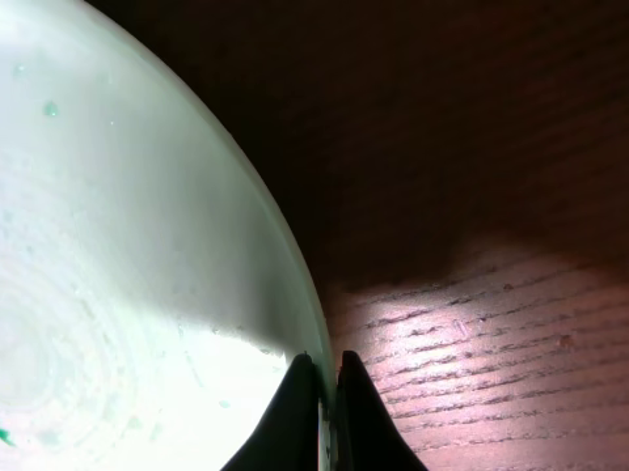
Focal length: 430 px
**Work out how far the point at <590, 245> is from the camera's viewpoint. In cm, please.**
9.4 cm.

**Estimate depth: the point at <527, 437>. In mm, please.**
113 mm.

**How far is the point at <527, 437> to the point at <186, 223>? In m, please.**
0.107 m.

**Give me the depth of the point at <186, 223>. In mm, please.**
112 mm.

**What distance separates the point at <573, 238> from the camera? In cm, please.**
9.4 cm.

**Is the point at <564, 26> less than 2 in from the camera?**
Nope.

